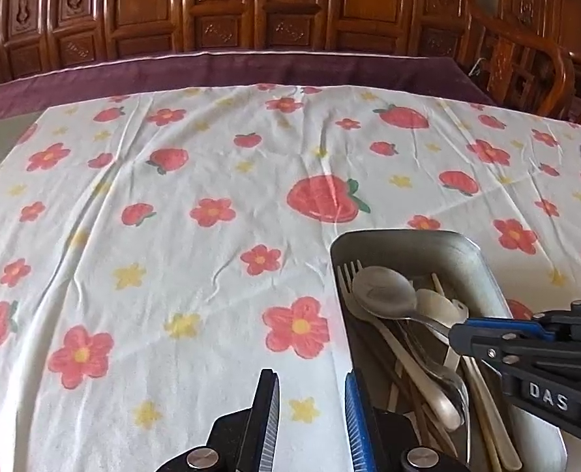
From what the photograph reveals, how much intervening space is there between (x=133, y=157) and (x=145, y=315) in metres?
0.244

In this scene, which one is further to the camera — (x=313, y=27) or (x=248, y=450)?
(x=313, y=27)

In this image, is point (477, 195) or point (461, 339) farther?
point (477, 195)

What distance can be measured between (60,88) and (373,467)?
1.218 meters

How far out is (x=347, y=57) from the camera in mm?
1089

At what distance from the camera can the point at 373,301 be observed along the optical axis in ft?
0.862

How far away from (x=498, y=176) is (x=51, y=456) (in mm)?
553

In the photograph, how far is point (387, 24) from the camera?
1119 mm

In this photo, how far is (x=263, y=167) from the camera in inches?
17.60

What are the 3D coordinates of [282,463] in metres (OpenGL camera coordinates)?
(-0.006, -0.139, -0.217)

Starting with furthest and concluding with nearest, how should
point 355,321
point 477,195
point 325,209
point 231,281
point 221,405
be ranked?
point 477,195
point 325,209
point 231,281
point 355,321
point 221,405

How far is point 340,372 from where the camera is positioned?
265 millimetres

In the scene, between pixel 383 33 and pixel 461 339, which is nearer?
pixel 461 339

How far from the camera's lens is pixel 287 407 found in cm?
24.7

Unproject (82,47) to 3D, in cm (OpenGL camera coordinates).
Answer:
(-69.1, 64.2, -110.2)

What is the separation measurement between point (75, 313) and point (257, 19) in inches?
43.04

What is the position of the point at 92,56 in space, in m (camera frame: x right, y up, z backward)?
(-0.654, 0.610, -1.121)

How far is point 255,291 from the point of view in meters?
0.318

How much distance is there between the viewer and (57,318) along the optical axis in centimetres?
28.9

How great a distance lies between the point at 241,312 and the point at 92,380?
0.414 feet

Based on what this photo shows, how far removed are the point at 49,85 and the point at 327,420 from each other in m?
1.218

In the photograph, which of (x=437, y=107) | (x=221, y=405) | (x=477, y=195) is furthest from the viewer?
(x=437, y=107)

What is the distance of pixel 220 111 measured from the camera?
0.550 meters
